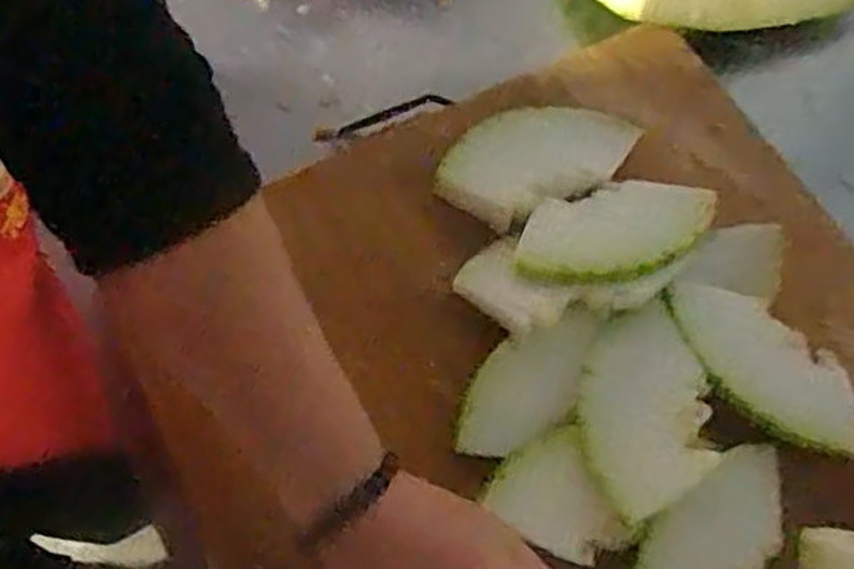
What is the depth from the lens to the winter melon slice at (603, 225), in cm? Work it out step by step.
Opposite edges: (514, 253), (714, 213)
Real size across the view ≈ 12.3 cm
Size in pixels = sqrt((714 - 514)^2 + (253 - 213)^2) = 204 px
Focal length ≈ 860 px
Depth = focal length * real size / size in pixels = 860 * 12.3 / 204 = 51.9 cm
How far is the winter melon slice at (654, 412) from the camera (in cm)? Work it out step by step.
Opposite edges: (647, 302), (646, 519)
Real size across the view ≈ 12.1 cm
Size in pixels = sqrt((647 - 646)^2 + (519 - 302)^2) = 217 px
Depth = focal length * real size / size in pixels = 860 * 12.1 / 217 = 48.0 cm
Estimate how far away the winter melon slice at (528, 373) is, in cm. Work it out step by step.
Opposite edges: (456, 450), (601, 318)
Real size across the view ≈ 11.2 cm
Size in pixels = sqrt((601 - 456)^2 + (450 - 318)^2) = 196 px
Depth = focal length * real size / size in pixels = 860 * 11.2 / 196 = 49.1 cm
